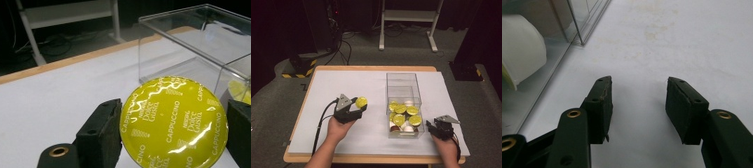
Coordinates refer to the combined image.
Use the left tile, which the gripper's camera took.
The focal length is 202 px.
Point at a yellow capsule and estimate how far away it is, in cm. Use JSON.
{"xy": [173, 125], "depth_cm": 9.2}
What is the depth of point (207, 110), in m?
0.095
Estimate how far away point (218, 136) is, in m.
0.092
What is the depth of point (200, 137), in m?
0.091
